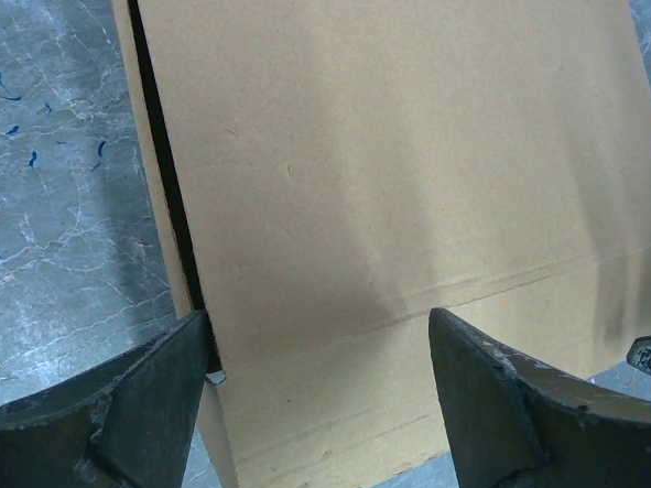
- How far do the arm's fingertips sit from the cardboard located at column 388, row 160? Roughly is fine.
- 0.07 m
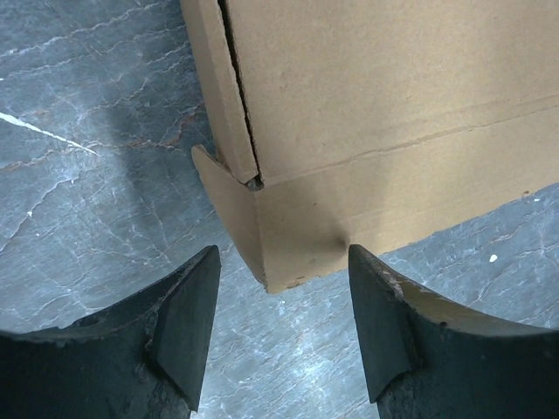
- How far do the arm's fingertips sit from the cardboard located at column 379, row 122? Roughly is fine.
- 0.07 m
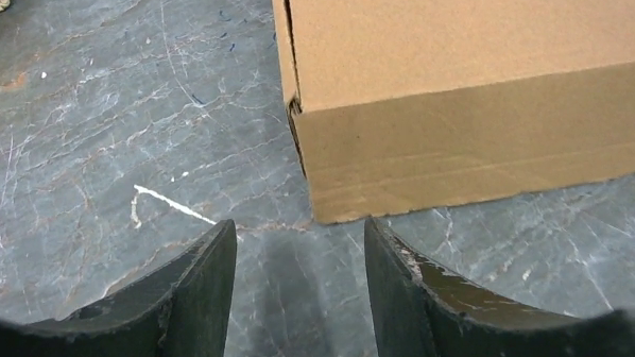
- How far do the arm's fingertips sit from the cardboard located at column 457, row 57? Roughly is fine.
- 0.08 m
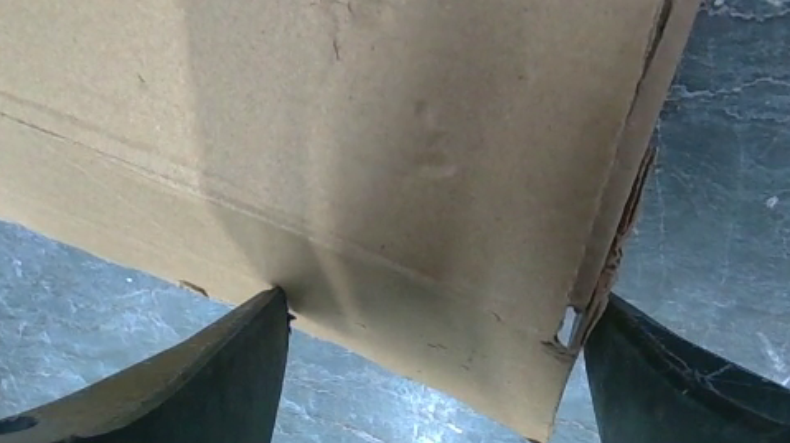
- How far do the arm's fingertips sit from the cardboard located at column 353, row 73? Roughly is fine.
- 0.06 m
